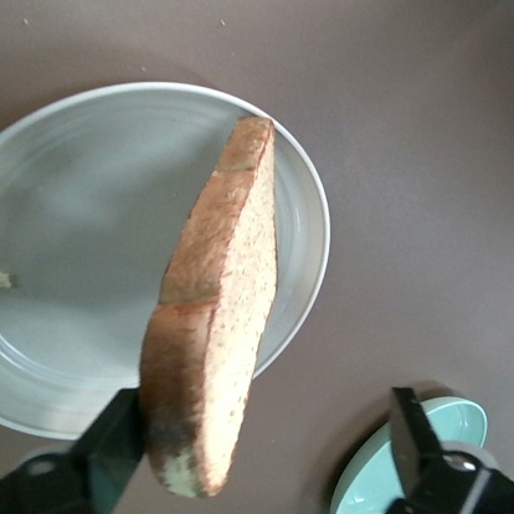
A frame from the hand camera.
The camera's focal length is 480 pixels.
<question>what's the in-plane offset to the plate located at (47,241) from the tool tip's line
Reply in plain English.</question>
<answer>The sideways and vertical offset from the gripper's axis to the plate located at (47,241) is 11 centimeters to the left and 5 centimeters up.</answer>
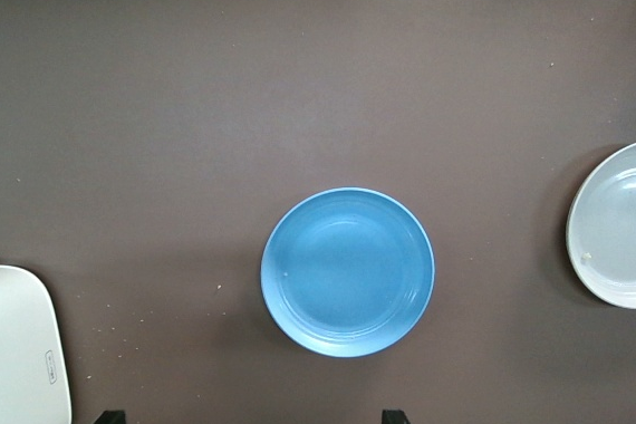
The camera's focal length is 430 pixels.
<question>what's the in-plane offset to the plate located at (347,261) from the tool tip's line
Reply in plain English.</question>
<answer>The sideways and vertical offset from the gripper's axis to the plate located at (347,261) is 9 centimeters to the right and 2 centimeters up.</answer>
